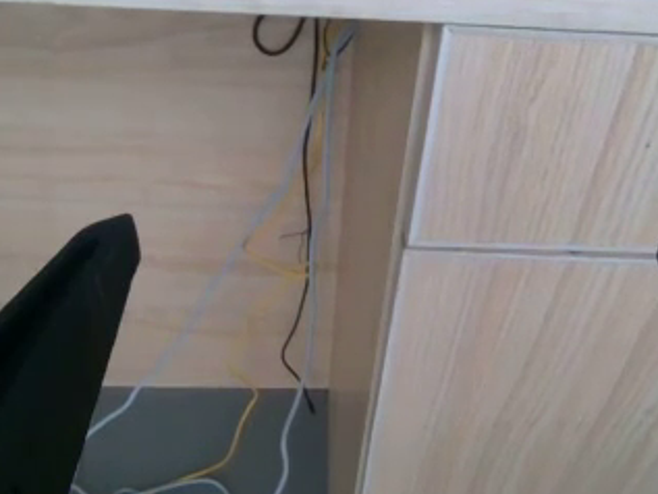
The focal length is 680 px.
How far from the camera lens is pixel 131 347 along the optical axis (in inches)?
48.01

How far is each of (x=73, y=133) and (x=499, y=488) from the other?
70.1 centimetres

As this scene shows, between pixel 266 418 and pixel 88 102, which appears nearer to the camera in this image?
pixel 88 102

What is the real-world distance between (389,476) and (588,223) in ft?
0.931

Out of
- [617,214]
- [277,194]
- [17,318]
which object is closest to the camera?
[17,318]

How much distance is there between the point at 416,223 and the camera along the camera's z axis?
36.0cm

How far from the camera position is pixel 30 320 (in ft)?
0.331

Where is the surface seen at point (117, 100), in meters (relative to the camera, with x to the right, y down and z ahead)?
(-0.272, -0.187, 0.902)

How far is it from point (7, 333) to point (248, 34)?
0.795m

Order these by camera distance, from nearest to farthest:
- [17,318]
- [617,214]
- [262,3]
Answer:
[17,318], [262,3], [617,214]

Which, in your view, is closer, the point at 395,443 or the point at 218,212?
the point at 395,443

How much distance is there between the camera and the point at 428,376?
0.452m

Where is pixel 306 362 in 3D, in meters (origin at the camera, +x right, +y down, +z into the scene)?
(-0.040, 0.204, 1.210)

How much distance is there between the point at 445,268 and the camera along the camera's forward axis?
38.2 cm

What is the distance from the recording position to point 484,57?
0.971 ft

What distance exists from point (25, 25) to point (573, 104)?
736 mm

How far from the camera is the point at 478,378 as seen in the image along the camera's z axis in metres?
0.454

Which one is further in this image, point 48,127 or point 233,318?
point 233,318

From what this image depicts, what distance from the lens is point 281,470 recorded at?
117.3cm

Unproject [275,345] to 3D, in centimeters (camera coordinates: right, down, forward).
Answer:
(-9.4, 17.5, 121.1)

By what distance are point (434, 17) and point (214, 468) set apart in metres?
1.035

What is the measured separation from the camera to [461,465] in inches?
20.94

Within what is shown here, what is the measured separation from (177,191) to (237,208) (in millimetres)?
88
